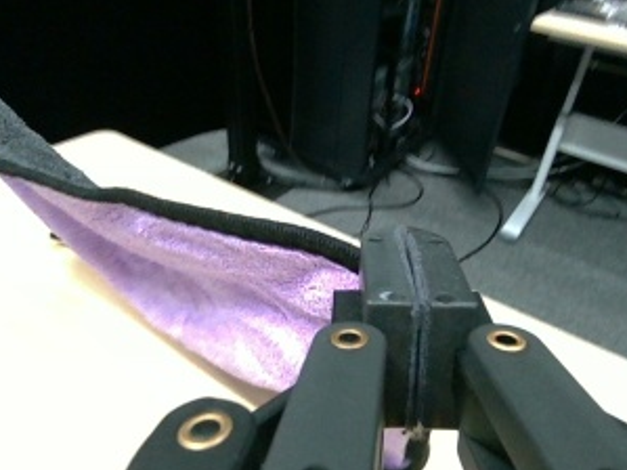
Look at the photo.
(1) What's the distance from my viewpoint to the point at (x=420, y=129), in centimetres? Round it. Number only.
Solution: 209
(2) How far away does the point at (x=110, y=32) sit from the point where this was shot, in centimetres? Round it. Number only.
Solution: 132
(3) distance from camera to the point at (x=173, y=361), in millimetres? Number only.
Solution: 376
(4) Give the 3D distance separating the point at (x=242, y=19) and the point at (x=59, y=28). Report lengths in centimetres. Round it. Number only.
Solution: 49
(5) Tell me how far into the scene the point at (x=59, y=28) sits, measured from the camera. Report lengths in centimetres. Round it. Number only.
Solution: 122
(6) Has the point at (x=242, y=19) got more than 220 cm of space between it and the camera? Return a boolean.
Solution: False
